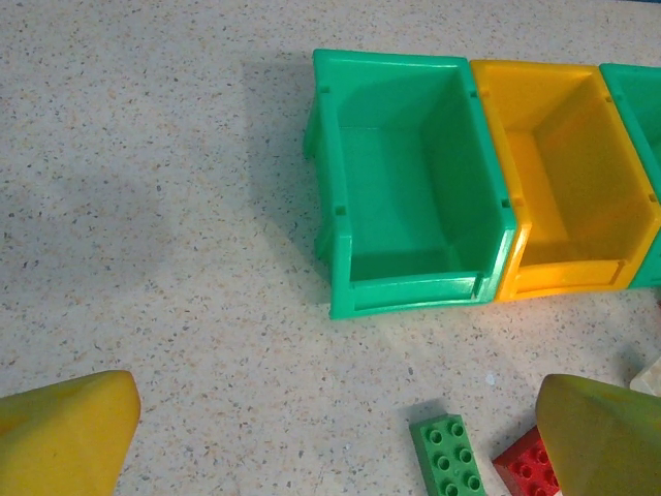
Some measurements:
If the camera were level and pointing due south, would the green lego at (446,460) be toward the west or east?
west

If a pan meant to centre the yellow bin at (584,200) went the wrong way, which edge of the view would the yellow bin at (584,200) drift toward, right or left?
right

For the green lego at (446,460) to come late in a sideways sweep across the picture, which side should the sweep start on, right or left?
left

